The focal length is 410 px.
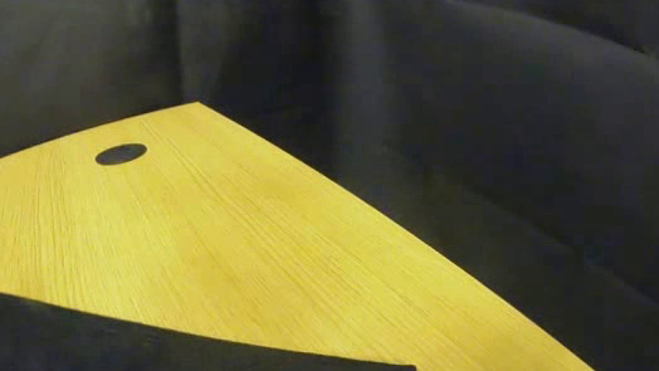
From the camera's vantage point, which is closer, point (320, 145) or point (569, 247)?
point (569, 247)

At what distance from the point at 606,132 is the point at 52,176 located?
2.283ft

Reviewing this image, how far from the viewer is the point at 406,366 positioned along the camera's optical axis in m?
0.17

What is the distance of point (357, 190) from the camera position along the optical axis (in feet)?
2.81

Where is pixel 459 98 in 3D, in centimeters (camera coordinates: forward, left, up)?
(65.2, -21.2, 17.1)

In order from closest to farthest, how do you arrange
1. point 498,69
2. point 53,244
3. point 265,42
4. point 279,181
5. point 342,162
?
point 53,244, point 279,181, point 498,69, point 265,42, point 342,162

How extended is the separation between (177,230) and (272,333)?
0.385ft

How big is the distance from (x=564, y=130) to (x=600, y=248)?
21.2 centimetres

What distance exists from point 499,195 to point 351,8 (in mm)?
448

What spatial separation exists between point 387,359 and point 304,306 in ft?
0.17

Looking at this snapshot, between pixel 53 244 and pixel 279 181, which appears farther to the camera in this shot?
pixel 279 181

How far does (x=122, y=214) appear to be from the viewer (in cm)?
27.9

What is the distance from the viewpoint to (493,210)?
675 millimetres

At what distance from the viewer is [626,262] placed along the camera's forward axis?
526 millimetres

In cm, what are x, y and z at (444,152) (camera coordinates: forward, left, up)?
(70.4, -19.8, 7.2)

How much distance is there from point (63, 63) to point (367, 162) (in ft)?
1.87

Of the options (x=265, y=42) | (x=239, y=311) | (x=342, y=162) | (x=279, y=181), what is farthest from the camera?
(x=342, y=162)

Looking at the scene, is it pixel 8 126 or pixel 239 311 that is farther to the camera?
pixel 8 126

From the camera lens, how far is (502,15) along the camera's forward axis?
55.0 cm

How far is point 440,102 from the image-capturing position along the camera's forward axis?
67.5 cm

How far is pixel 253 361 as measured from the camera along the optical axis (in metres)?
0.16

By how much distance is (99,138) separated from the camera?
46.1 centimetres

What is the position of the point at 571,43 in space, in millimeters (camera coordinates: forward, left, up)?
(495, -346, 259)
